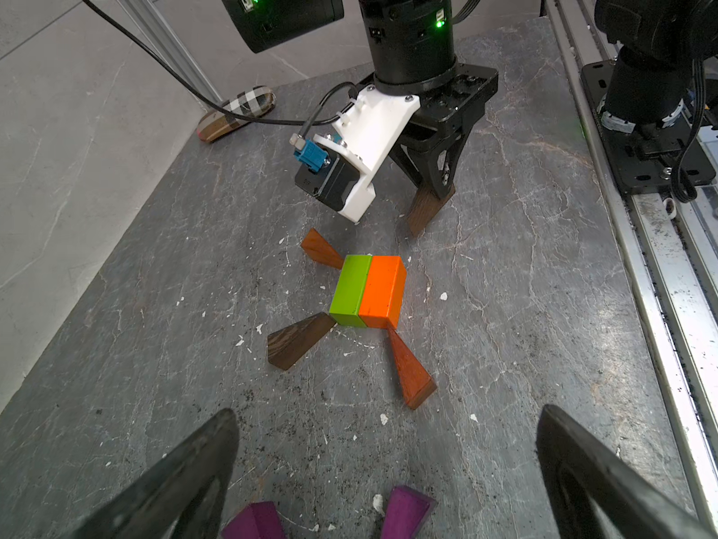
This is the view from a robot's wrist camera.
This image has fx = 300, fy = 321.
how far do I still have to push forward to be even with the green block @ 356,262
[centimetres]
Something like 20.2 cm.
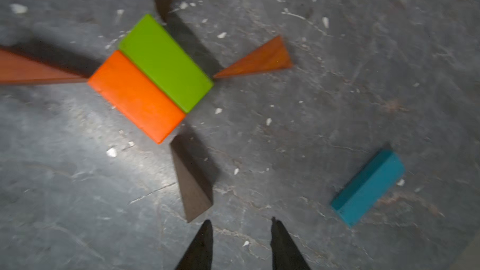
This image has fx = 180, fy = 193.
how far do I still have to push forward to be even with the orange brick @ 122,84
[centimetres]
Something like 5.6 cm.
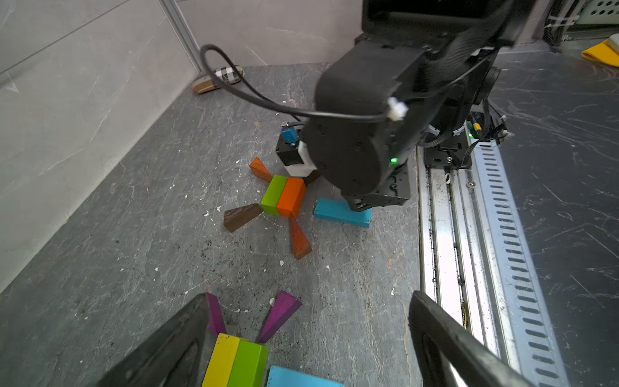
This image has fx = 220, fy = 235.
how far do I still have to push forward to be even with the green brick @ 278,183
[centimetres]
Something like 28.2 cm.
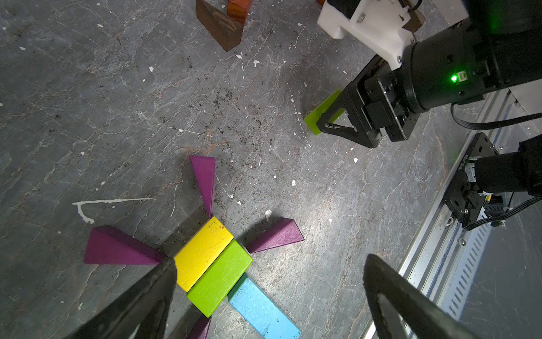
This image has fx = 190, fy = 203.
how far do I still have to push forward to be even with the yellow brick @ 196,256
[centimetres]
Something like 5.9 cm.
